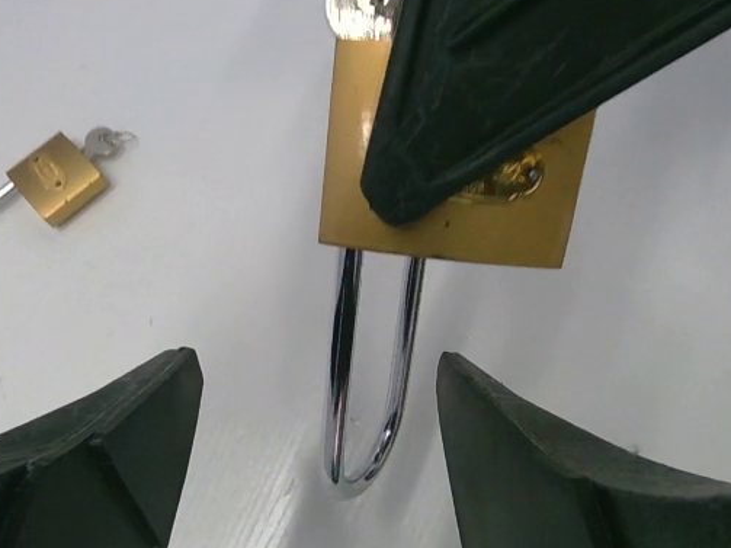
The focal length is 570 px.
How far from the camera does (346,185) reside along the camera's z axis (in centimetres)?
12.3

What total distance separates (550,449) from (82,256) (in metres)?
0.28

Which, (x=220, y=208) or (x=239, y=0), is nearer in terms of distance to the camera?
(x=220, y=208)

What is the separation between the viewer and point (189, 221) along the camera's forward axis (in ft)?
1.00

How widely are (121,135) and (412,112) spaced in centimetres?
27.2

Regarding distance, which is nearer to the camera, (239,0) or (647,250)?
(647,250)

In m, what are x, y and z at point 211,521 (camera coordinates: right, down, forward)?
(-0.068, 0.109, 0.243)

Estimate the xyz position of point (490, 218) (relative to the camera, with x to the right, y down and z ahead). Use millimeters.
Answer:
(27, -12, 125)

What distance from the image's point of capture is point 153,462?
0.358 feet

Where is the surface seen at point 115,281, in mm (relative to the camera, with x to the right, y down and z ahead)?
(-132, 4, 292)

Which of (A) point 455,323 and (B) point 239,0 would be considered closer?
(A) point 455,323

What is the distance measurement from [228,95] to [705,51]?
27.3 cm

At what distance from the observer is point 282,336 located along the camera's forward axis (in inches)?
10.86

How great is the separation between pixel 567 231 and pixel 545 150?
18 mm

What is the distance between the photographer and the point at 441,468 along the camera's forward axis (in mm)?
248

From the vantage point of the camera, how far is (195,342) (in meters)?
0.28

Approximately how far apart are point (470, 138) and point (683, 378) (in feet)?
0.68

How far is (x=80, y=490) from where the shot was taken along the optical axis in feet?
0.26

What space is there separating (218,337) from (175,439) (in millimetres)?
156

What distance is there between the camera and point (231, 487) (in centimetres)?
24.8

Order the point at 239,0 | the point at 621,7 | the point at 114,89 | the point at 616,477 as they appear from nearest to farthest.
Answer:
the point at 616,477 < the point at 621,7 < the point at 114,89 < the point at 239,0

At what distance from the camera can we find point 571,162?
0.12 m

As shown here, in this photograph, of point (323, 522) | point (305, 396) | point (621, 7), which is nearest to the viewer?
point (621, 7)
